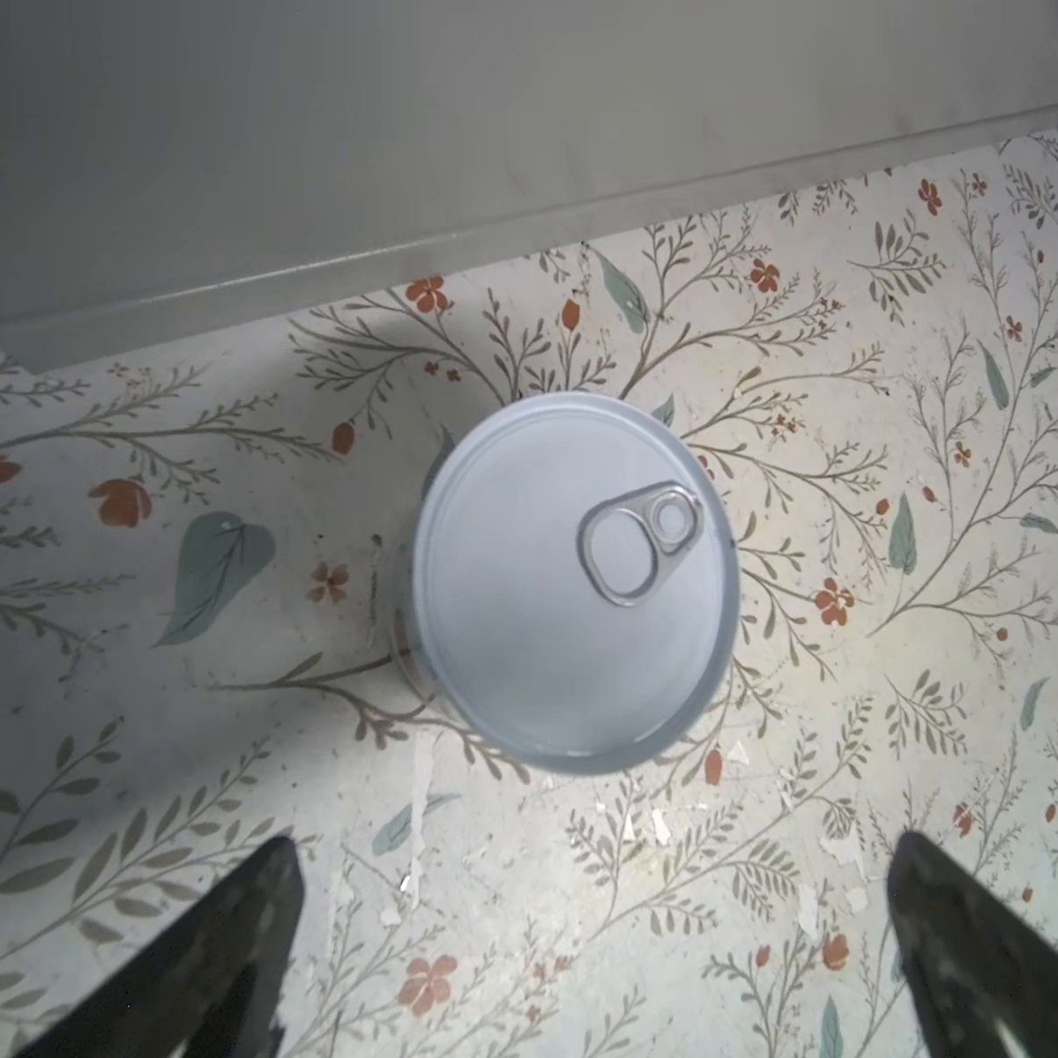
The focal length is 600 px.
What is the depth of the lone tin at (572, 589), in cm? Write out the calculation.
True size ≈ 7.4 cm
Edge pixels: (537, 767), (611, 398)
Size in pixels = sqrt((611 - 537)^2 + (767 - 398)^2) = 376 px
Depth = focal length * true size / size in pixels = 600 * 7.4 / 376 = 11.8 cm
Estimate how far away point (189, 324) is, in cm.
14.9
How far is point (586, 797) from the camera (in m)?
0.181
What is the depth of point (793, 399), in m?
0.240
